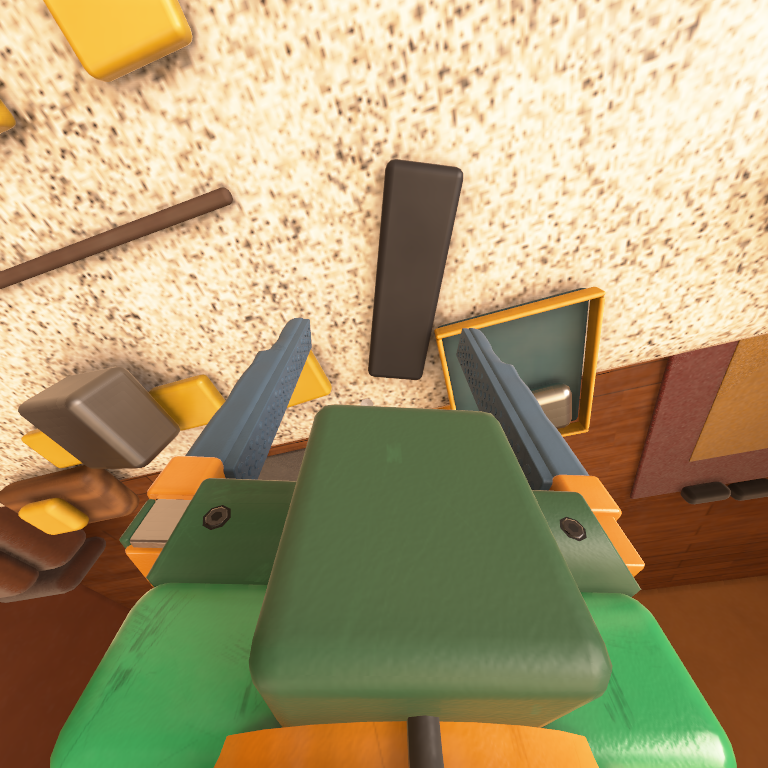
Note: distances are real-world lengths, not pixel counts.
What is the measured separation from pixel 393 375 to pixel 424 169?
0.494 feet

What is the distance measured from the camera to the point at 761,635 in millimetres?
2329

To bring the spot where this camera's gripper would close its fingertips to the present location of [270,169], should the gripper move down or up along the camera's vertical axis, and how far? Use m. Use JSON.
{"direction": "up", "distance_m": 0.112}

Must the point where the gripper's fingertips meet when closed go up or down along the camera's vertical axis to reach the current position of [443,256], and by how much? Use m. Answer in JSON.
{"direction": "up", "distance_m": 0.064}

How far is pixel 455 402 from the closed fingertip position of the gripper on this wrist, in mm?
148

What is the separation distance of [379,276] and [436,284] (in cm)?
4.3

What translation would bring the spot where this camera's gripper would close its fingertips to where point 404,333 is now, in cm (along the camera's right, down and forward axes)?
(1.6, -1.6, 8.1)

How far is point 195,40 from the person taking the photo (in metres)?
0.162

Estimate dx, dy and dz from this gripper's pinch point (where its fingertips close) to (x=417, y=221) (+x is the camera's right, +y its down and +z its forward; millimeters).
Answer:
(21, -82, 35)

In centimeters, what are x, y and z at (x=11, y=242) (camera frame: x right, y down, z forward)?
(-26.6, -10.1, 21.7)

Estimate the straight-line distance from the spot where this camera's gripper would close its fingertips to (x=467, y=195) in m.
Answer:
0.120

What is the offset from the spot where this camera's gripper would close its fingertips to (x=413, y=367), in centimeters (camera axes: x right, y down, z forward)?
(2.5, 1.1, 9.9)

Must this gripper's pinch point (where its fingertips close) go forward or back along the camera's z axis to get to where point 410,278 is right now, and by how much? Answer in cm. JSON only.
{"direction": "forward", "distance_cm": 5.6}

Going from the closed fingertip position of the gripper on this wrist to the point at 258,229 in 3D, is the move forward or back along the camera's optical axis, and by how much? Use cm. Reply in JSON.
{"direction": "forward", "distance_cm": 4.7}

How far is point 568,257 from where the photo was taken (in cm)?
22.7

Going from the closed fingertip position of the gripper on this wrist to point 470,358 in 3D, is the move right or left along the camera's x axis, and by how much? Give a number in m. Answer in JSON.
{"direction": "right", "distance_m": 0.040}

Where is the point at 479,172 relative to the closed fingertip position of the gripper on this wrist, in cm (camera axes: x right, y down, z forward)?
(6.1, -11.1, 3.0)

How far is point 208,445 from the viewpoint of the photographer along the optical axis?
8.3 centimetres

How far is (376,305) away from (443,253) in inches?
2.39

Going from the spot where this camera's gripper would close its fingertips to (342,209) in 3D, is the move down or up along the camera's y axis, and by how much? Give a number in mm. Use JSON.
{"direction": "up", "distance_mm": 93}
